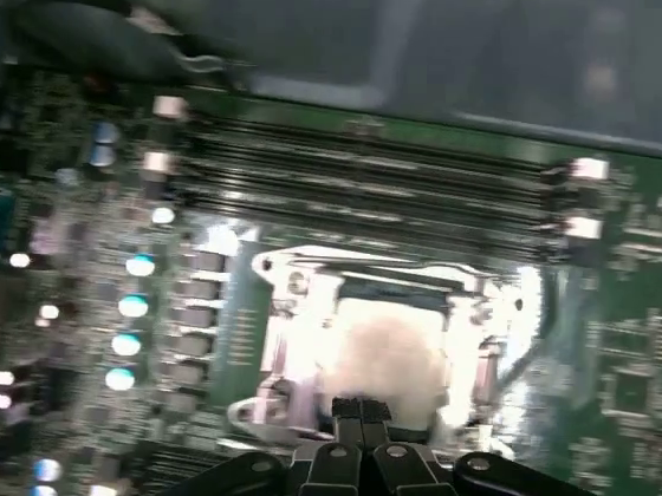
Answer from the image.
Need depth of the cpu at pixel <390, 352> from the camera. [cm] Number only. 16.8
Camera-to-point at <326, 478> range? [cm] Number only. 10.0
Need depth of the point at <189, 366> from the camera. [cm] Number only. 17.1
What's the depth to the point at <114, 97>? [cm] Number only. 18.4
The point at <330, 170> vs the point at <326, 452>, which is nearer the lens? point at <326, 452>
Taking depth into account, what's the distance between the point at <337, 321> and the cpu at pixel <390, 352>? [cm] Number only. 2.2
